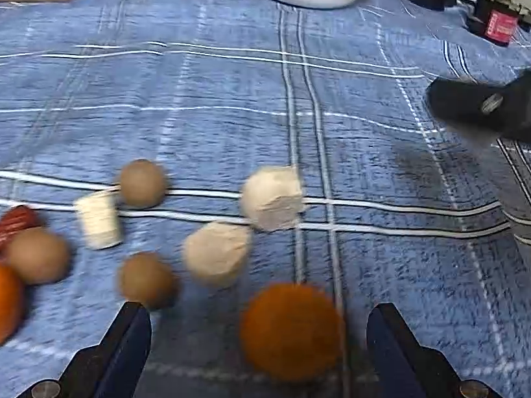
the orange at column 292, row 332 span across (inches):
1.4
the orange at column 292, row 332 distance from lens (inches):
4.7
